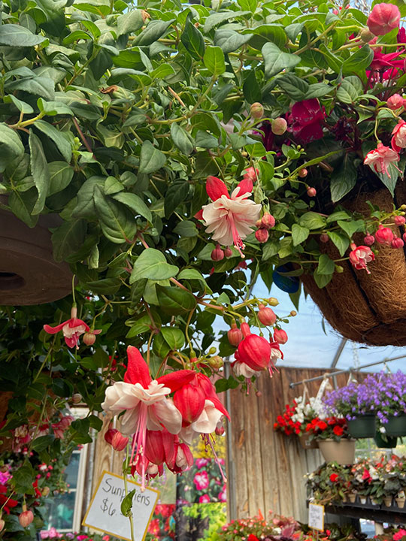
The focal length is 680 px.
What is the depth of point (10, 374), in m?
0.73
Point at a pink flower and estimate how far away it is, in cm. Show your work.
Location: (145, 403)
Edge pixels: (139, 352), (142, 487)
Apparent size = sqrt((142 - 139)^2 + (487 - 352)^2) = 135 px
Real size ≈ 10.4 cm
Distance from the camera = focal length * real size / apparent size = 680 * 10.4 / 135 = 52.4 cm
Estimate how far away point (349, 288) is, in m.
0.67
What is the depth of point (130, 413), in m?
0.53
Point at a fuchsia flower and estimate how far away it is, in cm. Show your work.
Location: (229, 213)
Edge pixels: (222, 180), (241, 256)
Apparent size = sqrt((241 - 222)^2 + (256 - 180)^2) = 78 px
Real size ≈ 6.6 cm
Distance from the camera = focal length * real size / apparent size = 680 * 6.6 / 78 = 57.5 cm
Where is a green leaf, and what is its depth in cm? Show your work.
Location: (38, 170)
Edge pixels: (31, 130), (40, 211)
Apparent size = sqrt((40 - 31)^2 + (211 - 130)^2) = 81 px
Real size ≈ 6.4 cm
Distance from the camera = focal length * real size / apparent size = 680 * 6.4 / 81 = 53.7 cm
